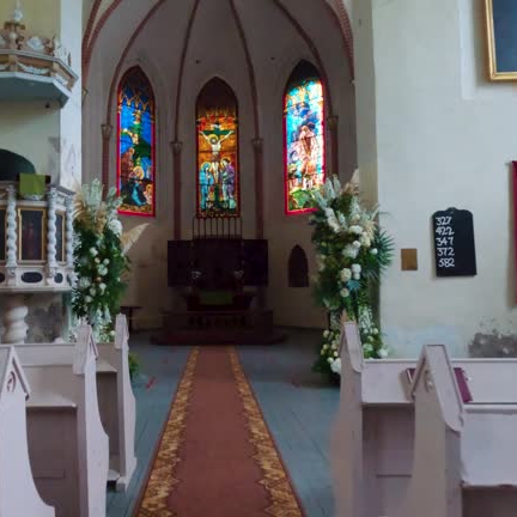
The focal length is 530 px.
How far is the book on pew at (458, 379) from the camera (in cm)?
245.9
